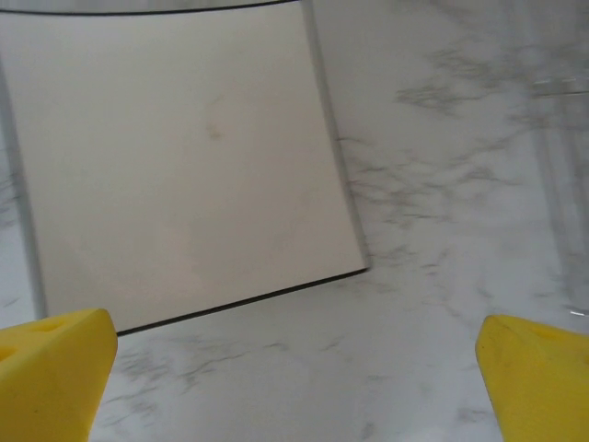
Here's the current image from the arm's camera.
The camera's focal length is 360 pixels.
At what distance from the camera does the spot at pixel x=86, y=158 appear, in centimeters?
The depth is 24.9 centimeters.
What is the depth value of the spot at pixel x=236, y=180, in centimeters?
Roughly 27.2 centimeters.
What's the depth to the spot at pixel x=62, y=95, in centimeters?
It's about 24.9 centimeters away.
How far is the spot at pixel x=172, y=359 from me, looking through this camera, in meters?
I'd estimate 0.247 meters.
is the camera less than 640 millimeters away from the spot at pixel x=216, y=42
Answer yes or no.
Yes.
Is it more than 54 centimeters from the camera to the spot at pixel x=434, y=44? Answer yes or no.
No.
